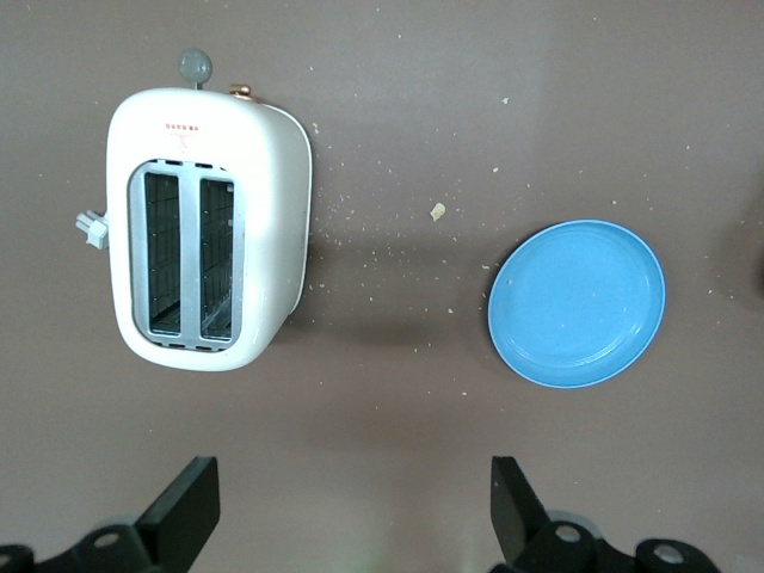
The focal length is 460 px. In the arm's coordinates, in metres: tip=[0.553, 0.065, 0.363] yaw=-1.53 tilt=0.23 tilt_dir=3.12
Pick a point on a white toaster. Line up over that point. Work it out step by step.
White toaster: at (210, 170)
Where the gripper would land: (380, 245)
Offset right in the image ≈ -0.119 m
Offset up in the image ≈ 0.092 m
Image right, in the arm's axes = (cos(yaw), sin(yaw)) = (cos(-1.53), sin(-1.53)) = (0.041, -0.999)
Image up, in the arm's axes = (-sin(yaw), cos(yaw)) = (0.999, 0.041)
Move = offset right × image right + offset up × image up = -0.119 × (0.041, -0.999) + 0.092 × (0.999, 0.041) = (0.087, 0.123) m
New position = tip + move = (0.553, 0.065) + (0.087, 0.123) = (0.640, 0.188) m
Length of the move = √(0.087² + 0.123²) = 0.151 m
Lined up before the move (within 0.02 m)? 0.151 ≥ 0.02, so no
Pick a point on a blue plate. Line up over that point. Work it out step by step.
Blue plate: at (577, 303)
Where the gripper would land: (380, 245)
Offset right in the image ≈ 0.225 m
Offset up in the image ≈ -0.071 m
Image right, in the arm's axes = (cos(yaw), sin(yaw)) = (cos(-1.53), sin(-1.53)) = (0.041, -0.999)
Image up, in the arm's axes = (-sin(yaw), cos(yaw)) = (0.999, 0.041)
Move = offset right × image right + offset up × image up = 0.225 × (0.041, -0.999) + (-0.071) × (0.999, 0.041) = (-0.062, -0.228) m
New position = tip + move = (0.553, 0.065) + (-0.062, -0.228) = (0.491, -0.163) m
Length of the move = √((-0.062)² + (-0.228)²) = 0.236 m
Lined up before the move (within 0.02 m)? 0.236 ≥ 0.02, so no
